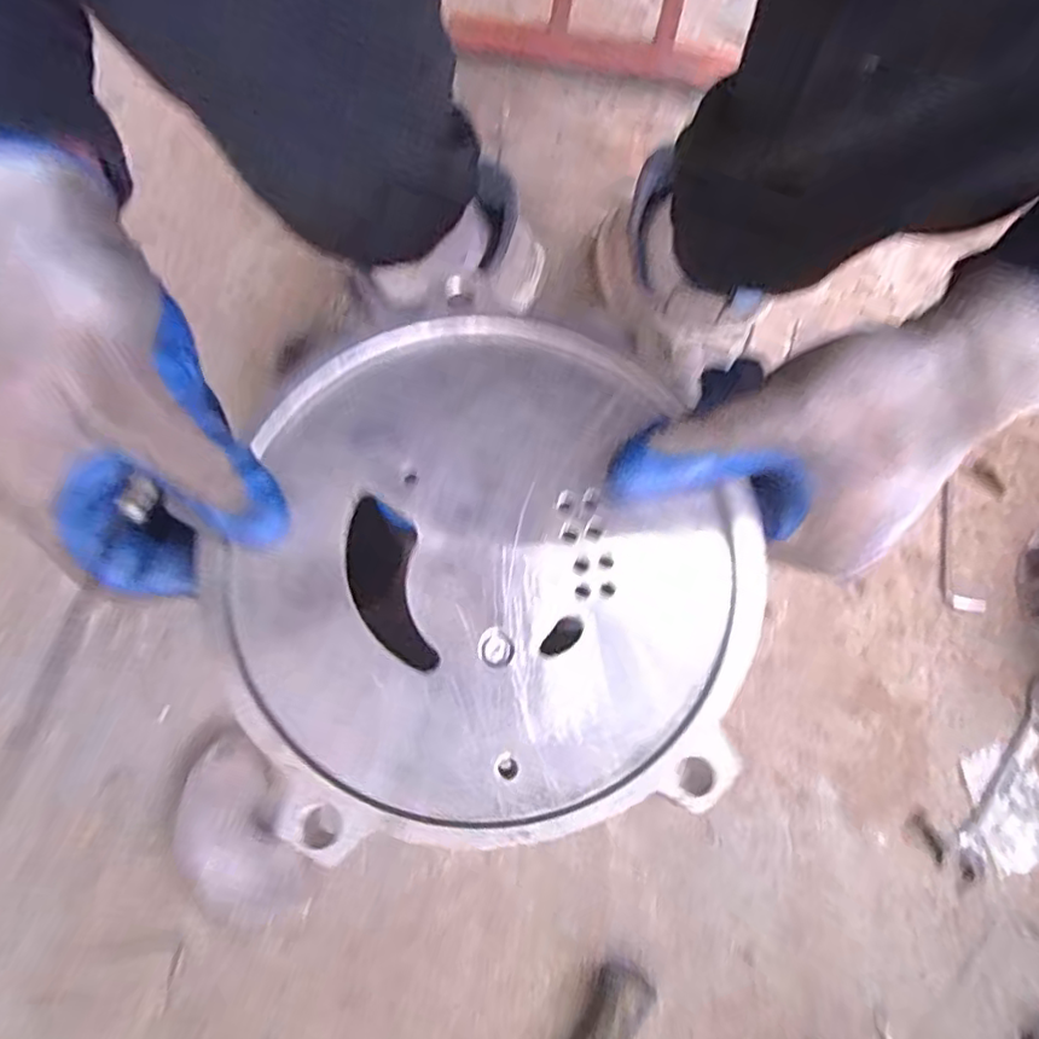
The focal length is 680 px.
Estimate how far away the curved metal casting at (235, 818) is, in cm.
49.7
